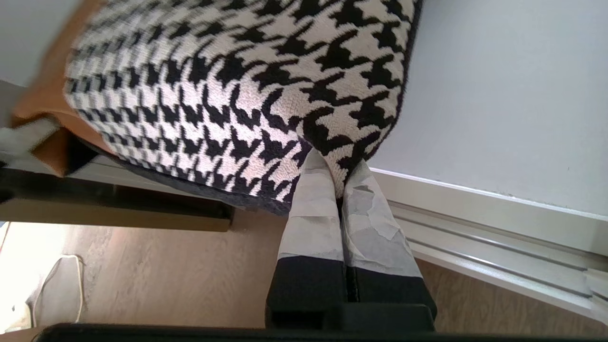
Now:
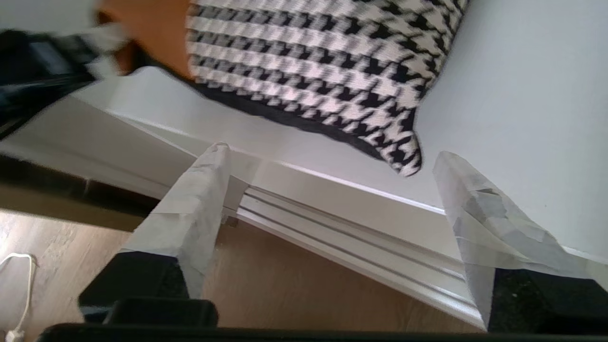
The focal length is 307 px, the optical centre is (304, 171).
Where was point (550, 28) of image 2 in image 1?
out of view
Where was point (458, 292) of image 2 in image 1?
[485, 257]
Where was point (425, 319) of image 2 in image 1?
[455, 287]
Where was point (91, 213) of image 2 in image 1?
[108, 217]
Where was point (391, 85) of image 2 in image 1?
moved
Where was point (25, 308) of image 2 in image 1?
[80, 303]
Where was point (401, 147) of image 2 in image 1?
moved
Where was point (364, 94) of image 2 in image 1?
moved
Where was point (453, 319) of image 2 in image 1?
[485, 284]
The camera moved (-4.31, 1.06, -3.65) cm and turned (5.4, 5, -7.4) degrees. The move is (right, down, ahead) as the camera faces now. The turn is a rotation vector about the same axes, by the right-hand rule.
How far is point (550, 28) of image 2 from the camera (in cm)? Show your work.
Same point in image 1: out of view, so can't triangulate
Depth by eye ≈ 23.5 cm
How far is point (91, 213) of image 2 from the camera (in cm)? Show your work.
Same point in image 1: (108, 217)
Lens distortion: small
Corrected for the turn = (108, 217) rotated by (-5.4, -5, 7.4) degrees = (58, 221)
Parallax in x = 58 - 91 = -33 px
Pixels from centre = 58 - 304 = -246 px
Depth = (focal length × move right - pixels from centre × move ahead) / parallax = (307 × (-4.31) - (-246) × (-3.65)) / (-33) = (-1323.17 - 897.9) / (-33) = -2221.07 / (-33) = 67.3 cm
